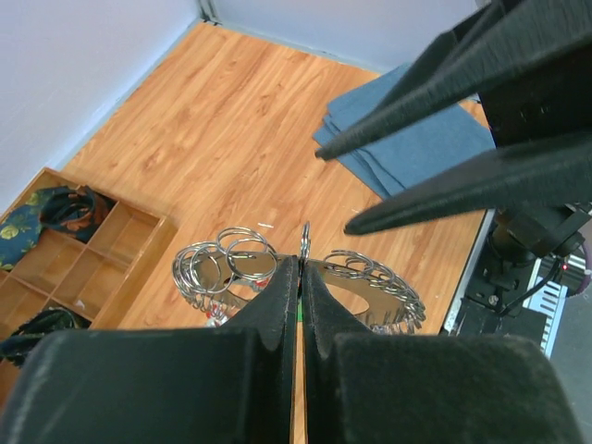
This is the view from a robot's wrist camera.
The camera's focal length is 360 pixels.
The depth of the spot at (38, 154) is 64.7 centimetres.
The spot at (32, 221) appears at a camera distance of 54.1 centimetres.
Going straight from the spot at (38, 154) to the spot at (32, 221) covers 17.6 centimetres.
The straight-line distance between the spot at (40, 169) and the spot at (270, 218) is 45.0 centimetres.
